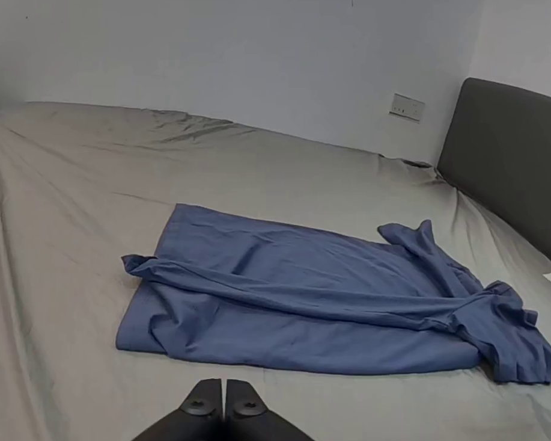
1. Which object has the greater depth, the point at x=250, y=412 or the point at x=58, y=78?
point at x=58, y=78
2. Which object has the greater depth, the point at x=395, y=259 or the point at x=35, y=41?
point at x=35, y=41
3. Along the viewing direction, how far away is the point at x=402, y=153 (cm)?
159.6
